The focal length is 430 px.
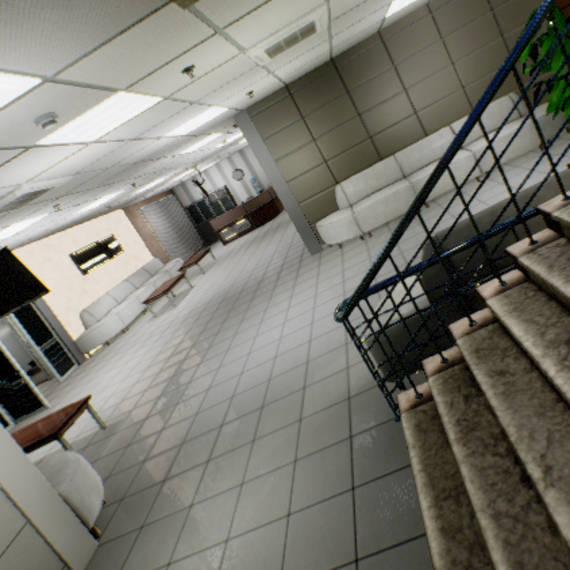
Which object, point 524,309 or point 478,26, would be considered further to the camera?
point 478,26

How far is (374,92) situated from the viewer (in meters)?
7.93

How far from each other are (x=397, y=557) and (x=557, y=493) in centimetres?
111

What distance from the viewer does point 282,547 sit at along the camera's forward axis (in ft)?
9.79

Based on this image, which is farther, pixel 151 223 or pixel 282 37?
pixel 151 223

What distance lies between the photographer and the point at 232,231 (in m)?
18.2

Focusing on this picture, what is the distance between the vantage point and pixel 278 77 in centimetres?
699

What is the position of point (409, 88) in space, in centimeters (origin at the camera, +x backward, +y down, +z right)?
(-783, -382, 243)

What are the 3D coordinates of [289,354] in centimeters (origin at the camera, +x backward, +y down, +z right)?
(-549, 83, 8)

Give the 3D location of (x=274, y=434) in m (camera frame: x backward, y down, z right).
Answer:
(-4.15, 1.34, -0.07)

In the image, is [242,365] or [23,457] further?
[242,365]

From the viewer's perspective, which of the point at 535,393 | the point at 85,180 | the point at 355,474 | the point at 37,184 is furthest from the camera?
the point at 85,180

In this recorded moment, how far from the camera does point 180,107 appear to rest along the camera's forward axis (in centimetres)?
542

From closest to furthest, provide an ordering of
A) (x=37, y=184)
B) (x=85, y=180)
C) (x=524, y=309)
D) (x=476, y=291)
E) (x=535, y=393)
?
(x=535, y=393), (x=524, y=309), (x=476, y=291), (x=37, y=184), (x=85, y=180)

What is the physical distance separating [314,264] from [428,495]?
6336mm

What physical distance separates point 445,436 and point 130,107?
13.3ft

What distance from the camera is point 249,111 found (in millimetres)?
8355

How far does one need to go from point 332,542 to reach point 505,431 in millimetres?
1350

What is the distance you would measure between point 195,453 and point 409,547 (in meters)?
2.71

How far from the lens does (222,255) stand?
16.3 m

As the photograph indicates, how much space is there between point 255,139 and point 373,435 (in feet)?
21.9

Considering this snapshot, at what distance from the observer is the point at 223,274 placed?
1272 centimetres

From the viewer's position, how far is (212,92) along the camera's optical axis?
18.2 feet
